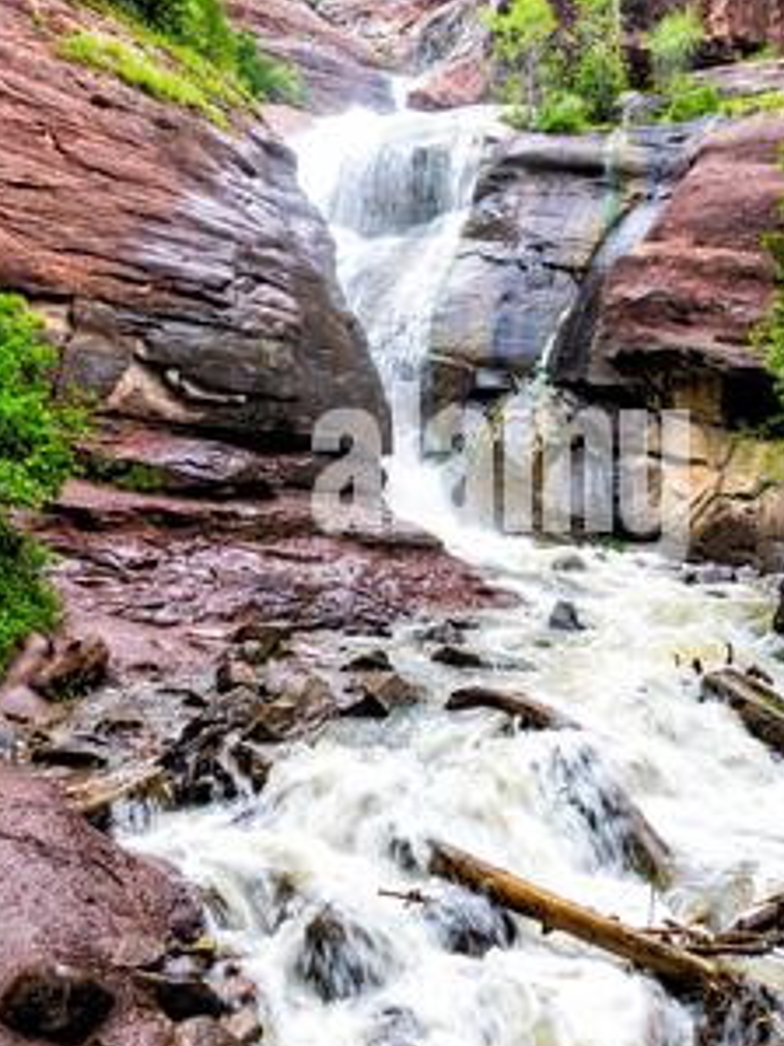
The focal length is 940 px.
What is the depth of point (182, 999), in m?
3.979
